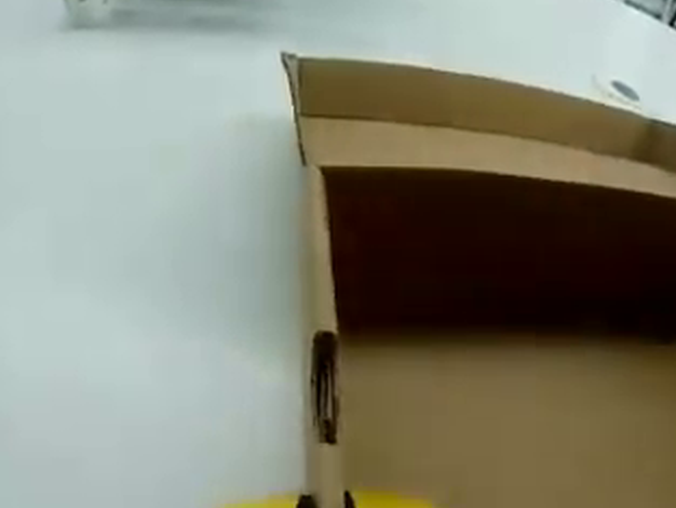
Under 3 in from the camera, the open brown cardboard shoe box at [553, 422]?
no
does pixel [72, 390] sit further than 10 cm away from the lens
yes
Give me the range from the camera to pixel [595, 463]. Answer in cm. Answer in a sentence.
From the viewpoint of this photo, pixel [595, 463] is 16.9 cm away.
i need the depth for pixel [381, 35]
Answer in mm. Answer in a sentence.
Pixel [381, 35] has a depth from the camera of 419 mm.
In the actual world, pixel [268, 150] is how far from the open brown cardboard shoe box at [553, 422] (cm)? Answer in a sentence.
Measured point to point, pixel [268, 150] and the open brown cardboard shoe box at [553, 422] are 22.9 cm apart.
